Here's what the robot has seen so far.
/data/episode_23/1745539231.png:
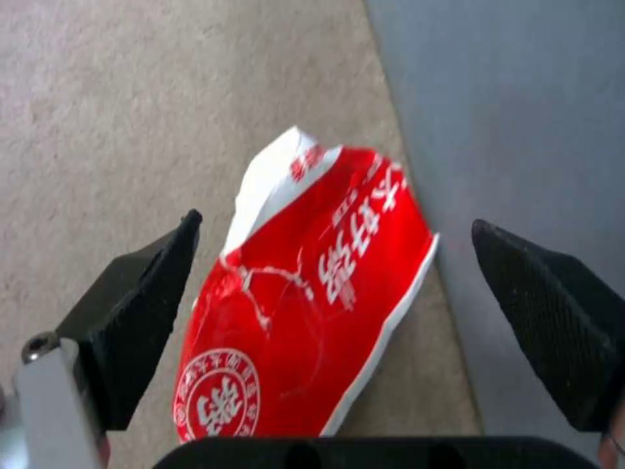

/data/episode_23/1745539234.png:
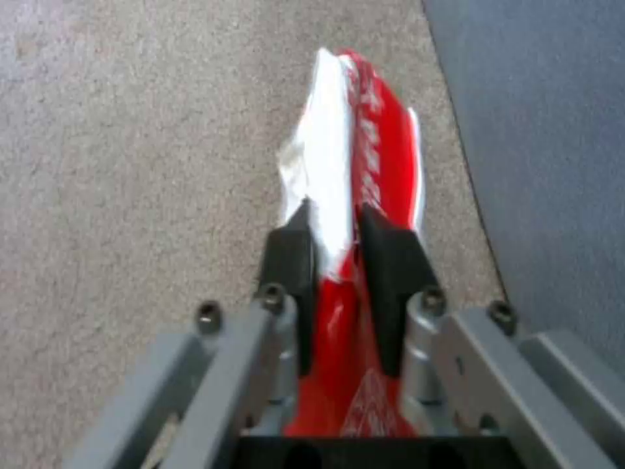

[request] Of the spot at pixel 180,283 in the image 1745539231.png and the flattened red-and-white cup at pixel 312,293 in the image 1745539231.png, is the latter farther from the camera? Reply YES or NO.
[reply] YES
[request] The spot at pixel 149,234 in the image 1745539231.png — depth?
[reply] 19.7 cm
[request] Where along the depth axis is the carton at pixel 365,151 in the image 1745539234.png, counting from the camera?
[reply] 13.9 cm
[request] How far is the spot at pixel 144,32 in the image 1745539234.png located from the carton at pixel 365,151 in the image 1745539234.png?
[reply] 15.2 cm
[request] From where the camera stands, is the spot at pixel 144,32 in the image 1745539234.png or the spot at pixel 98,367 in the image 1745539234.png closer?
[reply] the spot at pixel 98,367 in the image 1745539234.png
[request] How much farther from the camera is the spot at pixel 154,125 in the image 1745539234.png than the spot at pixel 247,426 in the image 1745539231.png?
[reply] 4.6 cm
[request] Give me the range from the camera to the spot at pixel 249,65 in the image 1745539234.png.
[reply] 20.1 cm
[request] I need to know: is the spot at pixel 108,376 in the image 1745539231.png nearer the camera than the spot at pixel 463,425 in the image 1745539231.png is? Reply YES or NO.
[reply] YES
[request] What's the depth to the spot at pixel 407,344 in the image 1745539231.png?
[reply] 19.7 cm
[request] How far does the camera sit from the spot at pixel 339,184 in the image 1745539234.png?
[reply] 12.2 cm
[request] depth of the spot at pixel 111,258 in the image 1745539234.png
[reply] 15.2 cm
